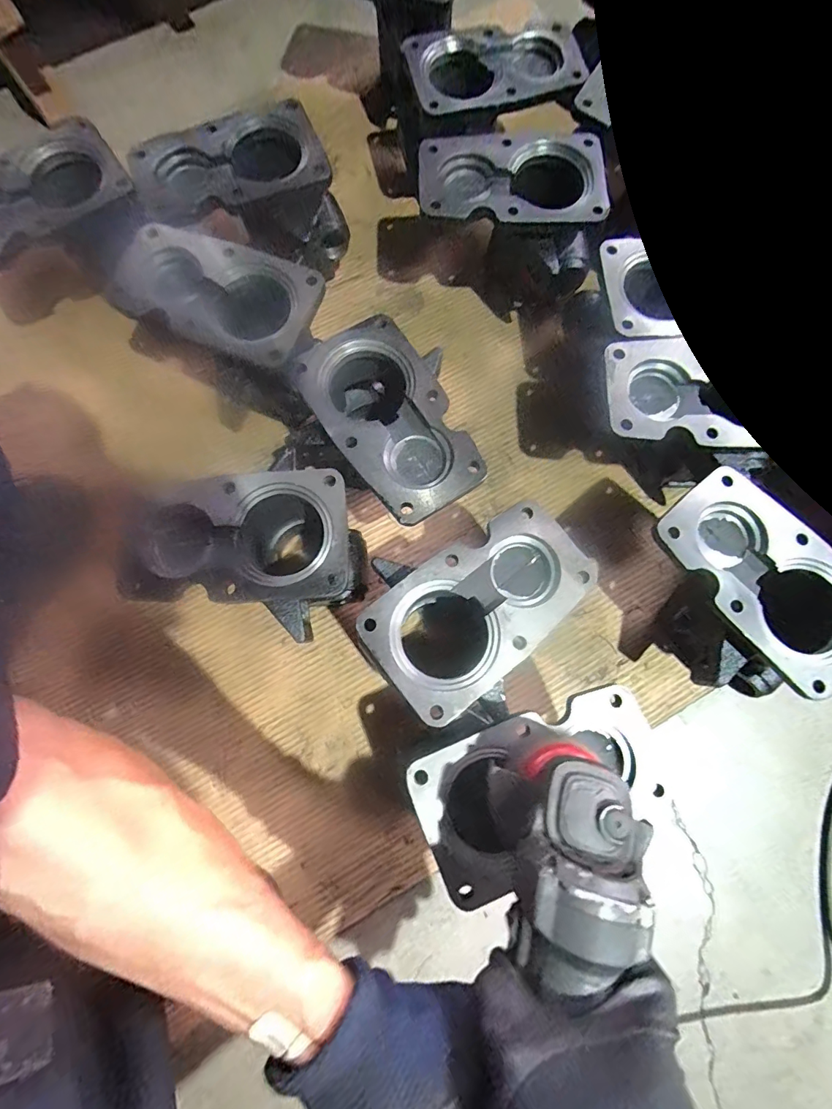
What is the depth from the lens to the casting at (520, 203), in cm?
51.2
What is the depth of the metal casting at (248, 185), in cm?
50.7
